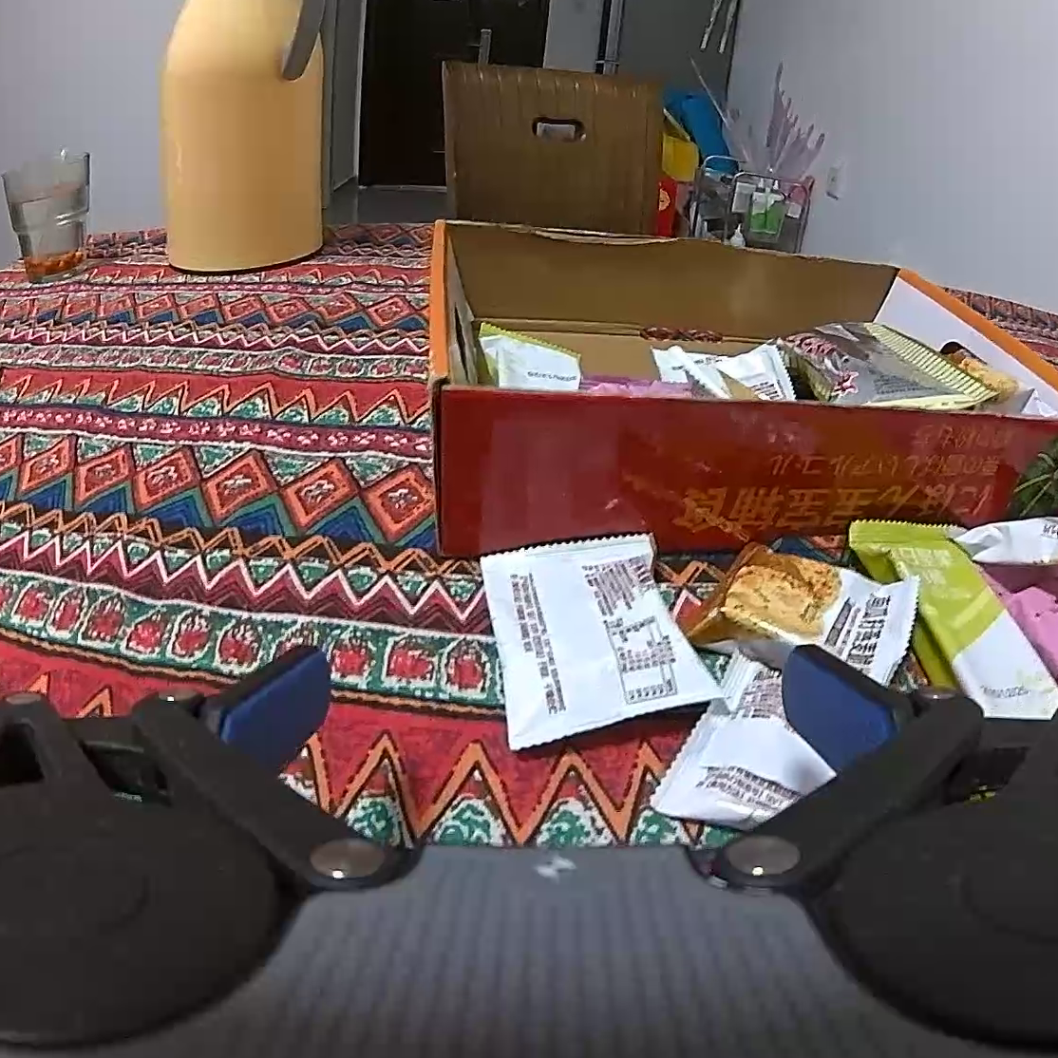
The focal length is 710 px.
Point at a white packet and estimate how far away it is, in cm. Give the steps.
Pixel: (596, 641)
Edge pixels: (499, 653), (674, 620)
Size in pixels = sqrt((674 - 499)^2 + (653 - 620)^2) = 178 px
Real size ≈ 5.5 cm
Distance from the camera = focal length * real size / size in pixels = 710 * 5.5 / 178 = 21.9 cm
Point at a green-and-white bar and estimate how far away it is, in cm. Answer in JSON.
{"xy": [970, 619], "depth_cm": 22.3}
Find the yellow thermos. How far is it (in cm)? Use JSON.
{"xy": [240, 108], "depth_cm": 45.0}
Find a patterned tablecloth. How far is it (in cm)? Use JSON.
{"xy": [210, 430], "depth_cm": 31.2}
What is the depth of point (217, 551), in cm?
24.2
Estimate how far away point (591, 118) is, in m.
1.118
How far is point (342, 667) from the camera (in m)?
0.208
